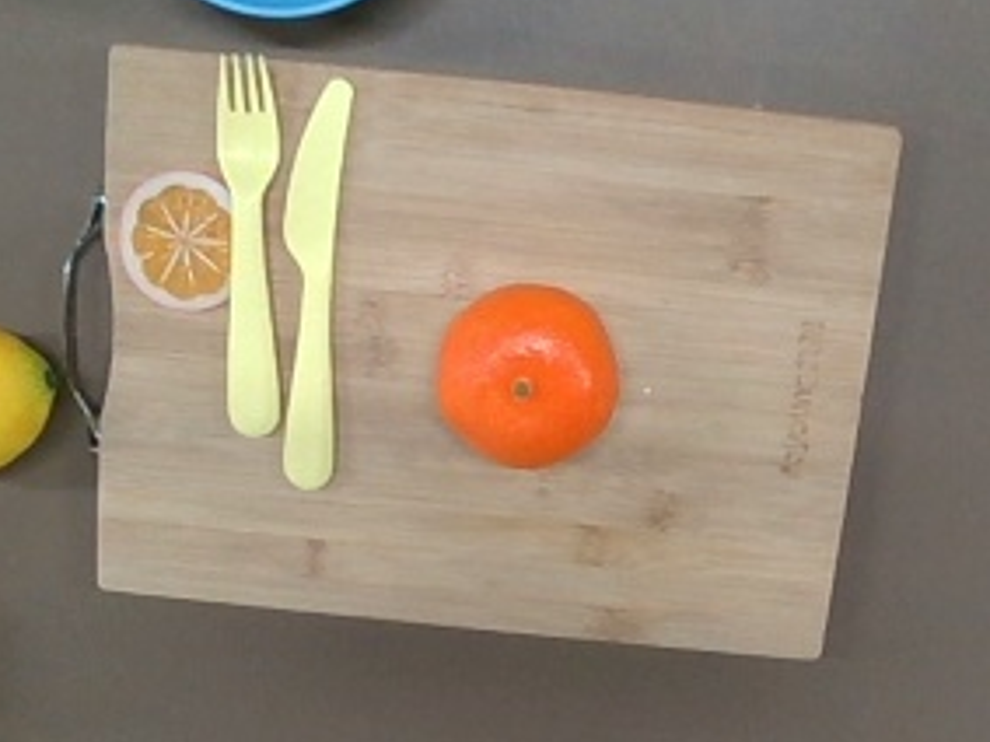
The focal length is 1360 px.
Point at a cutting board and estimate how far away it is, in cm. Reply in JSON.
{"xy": [718, 232], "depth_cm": 57.4}
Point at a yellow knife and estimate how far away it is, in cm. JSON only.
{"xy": [316, 180], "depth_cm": 56.5}
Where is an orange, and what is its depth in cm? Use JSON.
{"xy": [526, 372], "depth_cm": 52.9}
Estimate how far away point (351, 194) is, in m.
0.570
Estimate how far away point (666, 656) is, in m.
0.629
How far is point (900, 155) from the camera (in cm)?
56.8
